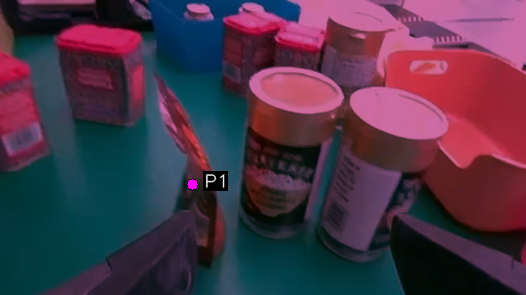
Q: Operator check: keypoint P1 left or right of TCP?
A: Keypoint P1? left.
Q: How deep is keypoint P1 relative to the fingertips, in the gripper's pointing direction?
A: Something like 11.9 cm.
